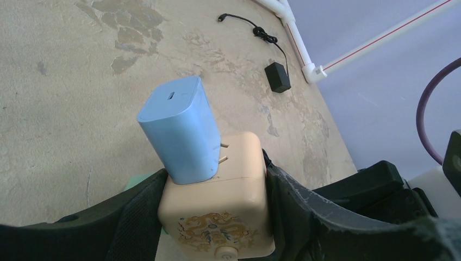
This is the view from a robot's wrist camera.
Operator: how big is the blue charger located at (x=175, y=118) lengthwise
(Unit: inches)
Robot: 2.1 in.
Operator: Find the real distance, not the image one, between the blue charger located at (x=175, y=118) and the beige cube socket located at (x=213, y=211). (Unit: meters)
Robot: 0.046 m.
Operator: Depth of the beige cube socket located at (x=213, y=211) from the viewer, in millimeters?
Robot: 107 mm.
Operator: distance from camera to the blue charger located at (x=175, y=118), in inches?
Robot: 3.8 in.
